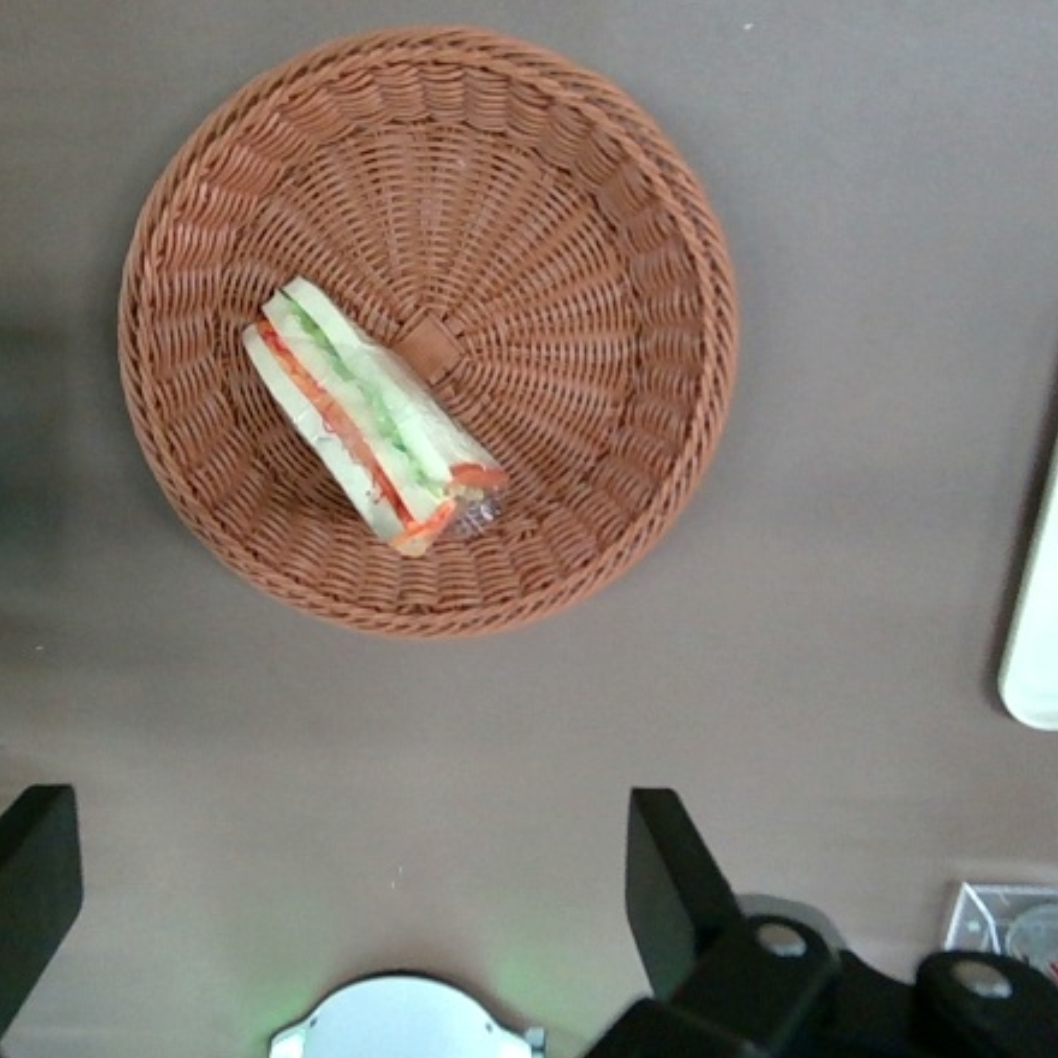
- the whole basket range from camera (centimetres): 45.4
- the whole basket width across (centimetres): 29.0
